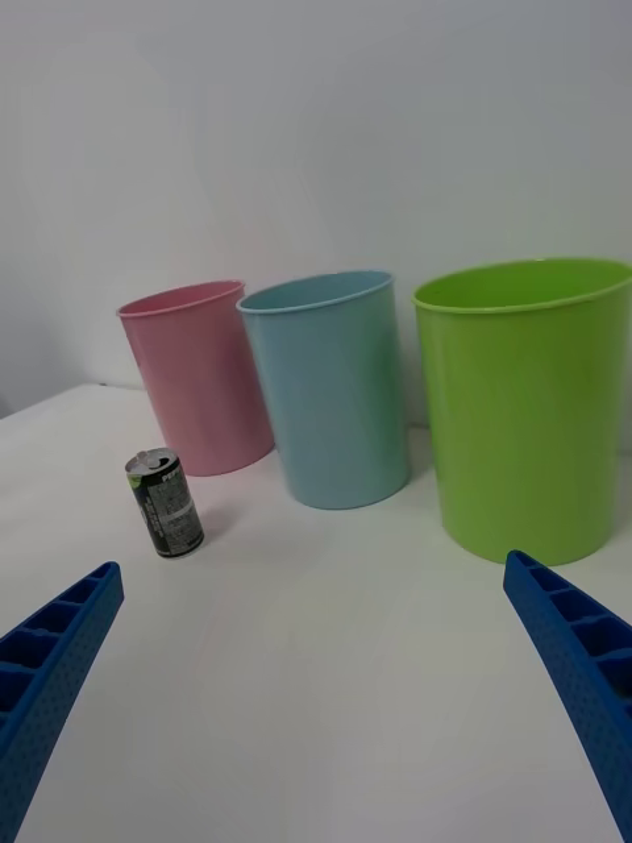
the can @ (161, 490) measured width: 5.0 centimeters.
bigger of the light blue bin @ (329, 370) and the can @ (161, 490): The light blue bin.
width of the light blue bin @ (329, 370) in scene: 13.9 centimeters.
